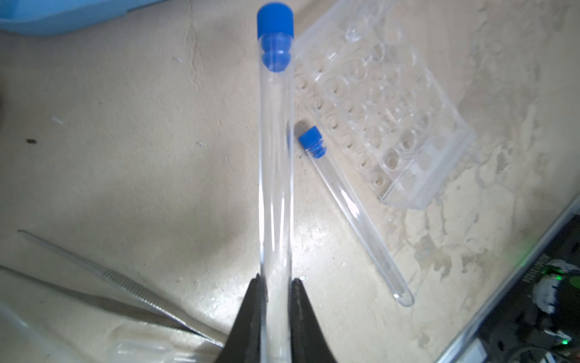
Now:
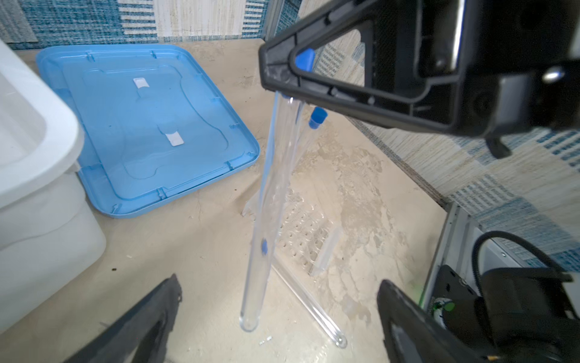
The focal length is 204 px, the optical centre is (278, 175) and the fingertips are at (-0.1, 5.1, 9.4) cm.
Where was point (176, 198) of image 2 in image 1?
[139, 6]
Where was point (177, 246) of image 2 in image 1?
[150, 114]
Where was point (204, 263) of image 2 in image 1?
[202, 155]
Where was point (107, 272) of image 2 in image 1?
[19, 144]
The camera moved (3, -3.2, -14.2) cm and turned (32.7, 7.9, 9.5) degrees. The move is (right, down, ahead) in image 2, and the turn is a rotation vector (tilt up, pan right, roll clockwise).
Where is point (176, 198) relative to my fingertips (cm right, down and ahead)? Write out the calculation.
In image 1: (139, 6)
Lens distortion: small
With the camera's turn undone = (139, 6) rotated by (-32.7, -7.9, -9.5) degrees = (116, 164)
Disparity in x = 116 - 176 = -60 px
Pixels from centre = 116 - 278 = -162 px
Depth = (focal length * move right - pixels from centre * move ahead) / disparity = (204 * 3 - (-162) * (-14.2)) / (-60) = (612 - 2300.4) / (-60) = -1688.4 / (-60) = 28.1 cm
Right of the camera ~ -14.0 cm
Down from the camera ~ 3.0 cm
From the fingertips = (right, down, depth) - fingertips = (-14.0, 3.0, 28.1) - (-0.1, 5.1, 9.4) = (-13.9, -2.1, 18.7) cm
Between the fingers? no
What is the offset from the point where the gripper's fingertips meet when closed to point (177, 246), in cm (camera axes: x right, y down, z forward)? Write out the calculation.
In image 1: (150, 114)
Lens distortion: small
With the camera's turn undone = (150, 114) rotated by (-32.7, -7.9, -9.5) degrees = (103, 261)
Disparity in x = 103 - 177 = -74 px
Pixels from centre = 103 - 278 = -175 px
Depth = (focal length * move right - pixels from centre * move ahead) / disparity = (204 * 3 - (-175) * (-14.2)) / (-74) = (612 - 2485) / (-74) = -1873 / (-74) = 25.3 cm
Right of the camera ~ -12.6 cm
Down from the camera ~ 8.2 cm
From the fingertips = (right, down, depth) - fingertips = (-12.6, 8.2, 25.3) - (-0.1, 5.1, 9.4) = (-12.5, 3.1, 15.9) cm
Between the fingers? no
